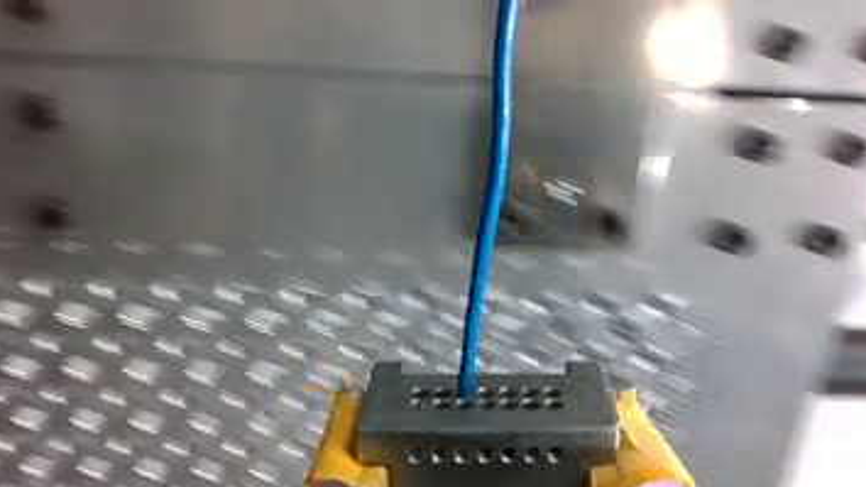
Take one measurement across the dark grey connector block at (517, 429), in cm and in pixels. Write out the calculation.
True span ≈ 4.0 cm
Opposite edges: (358, 429), (617, 429)
Span in the image = 617 - 358 = 259 px
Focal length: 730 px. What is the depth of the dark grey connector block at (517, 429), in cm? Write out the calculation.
Distance from the camera = focal length × true span / span in the image = 730 × 4.0 / 259 = 11.3 cm
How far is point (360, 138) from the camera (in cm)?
21.9
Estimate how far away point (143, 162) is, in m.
0.219
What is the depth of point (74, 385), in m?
0.248
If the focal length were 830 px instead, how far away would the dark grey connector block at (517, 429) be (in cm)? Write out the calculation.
Distance from the camera = focal length × true span / span in the image = 830 × 4.0 / 259 = 12.8 cm
